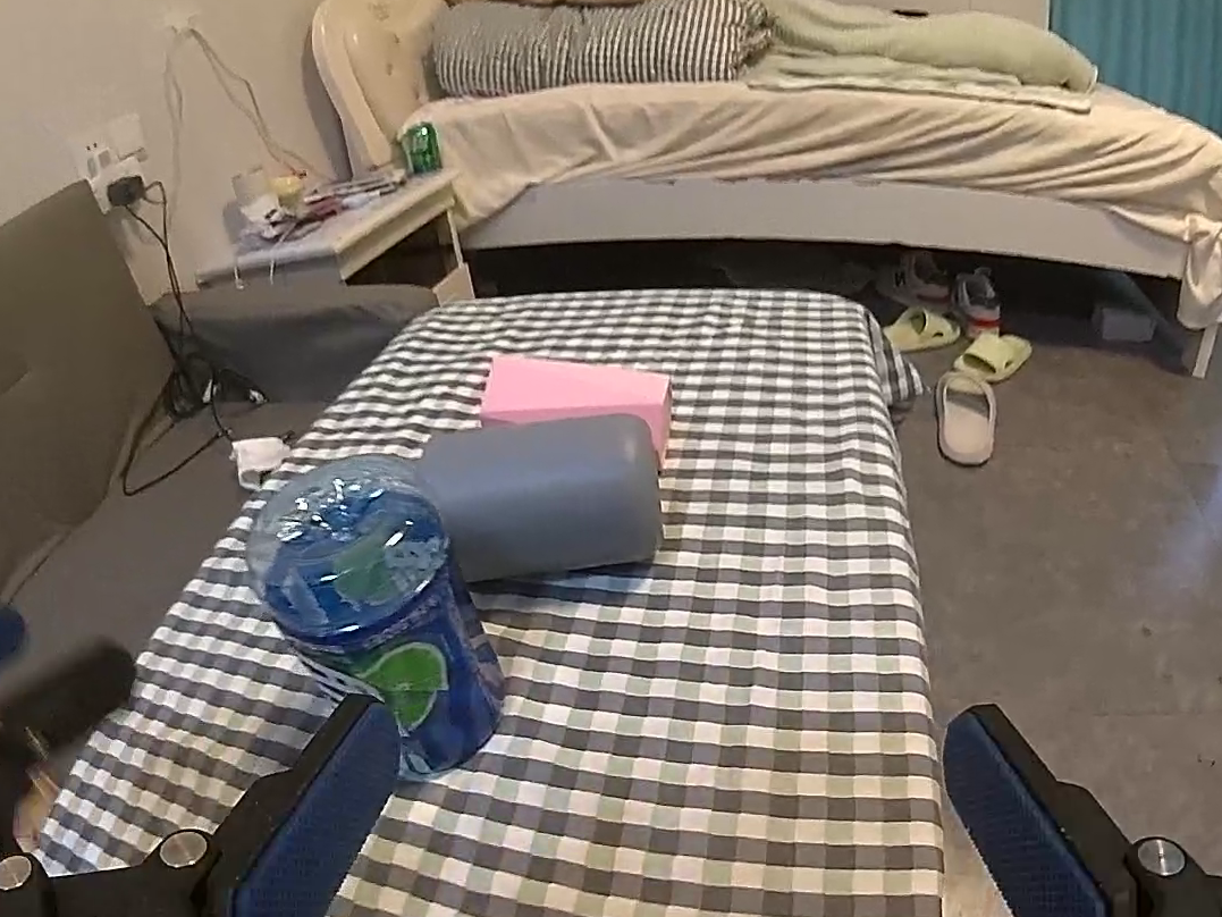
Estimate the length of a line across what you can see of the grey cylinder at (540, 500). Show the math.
Real size ≈ 6.6 cm
Edges: (532, 424), (548, 573)
Size in pixels = √((548 - 532)² + (573 - 424)²) = 150 px
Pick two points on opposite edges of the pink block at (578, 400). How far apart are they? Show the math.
Real size ≈ 9.8 cm
Edges: (486, 382), (670, 418)
Size in pixels = √((670 - 486)² + (418 - 382)²) = 187 px
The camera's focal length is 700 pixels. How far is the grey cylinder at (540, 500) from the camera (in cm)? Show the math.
Distance from the camera = focal length × real size / size in pixels = 700 × 6.6 / 150 = 30.8 cm
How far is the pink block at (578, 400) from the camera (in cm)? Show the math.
Distance from the camera = focal length × real size / size in pixels = 700 × 9.8 / 187 = 36.7 cm
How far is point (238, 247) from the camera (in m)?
1.101
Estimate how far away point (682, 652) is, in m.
0.286
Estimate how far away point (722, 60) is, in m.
1.351
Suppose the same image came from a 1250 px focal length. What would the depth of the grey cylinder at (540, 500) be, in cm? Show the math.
Distance from the camera = focal length × real size / size in pixels = 1250 × 6.6 / 150 = 55.0 cm
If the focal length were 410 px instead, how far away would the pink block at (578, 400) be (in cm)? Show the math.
Distance from the camera = focal length × real size / size in pixels = 410 × 9.8 / 187 = 21.5 cm
